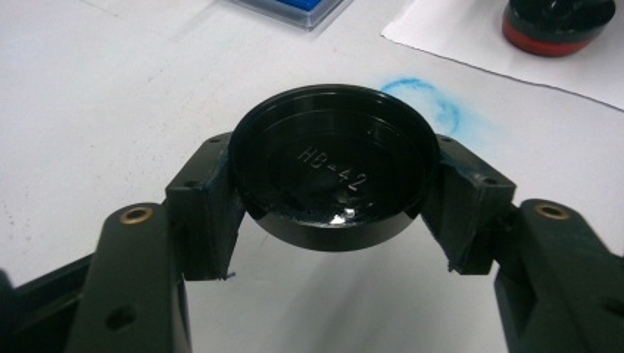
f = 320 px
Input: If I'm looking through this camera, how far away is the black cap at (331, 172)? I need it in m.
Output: 0.101 m
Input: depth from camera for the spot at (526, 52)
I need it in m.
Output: 0.191 m
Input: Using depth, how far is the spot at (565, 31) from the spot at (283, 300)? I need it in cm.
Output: 19.9 cm
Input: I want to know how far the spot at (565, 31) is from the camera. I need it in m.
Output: 0.169 m
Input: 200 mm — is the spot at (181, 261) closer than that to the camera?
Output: Yes
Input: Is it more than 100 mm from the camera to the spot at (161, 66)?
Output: Yes
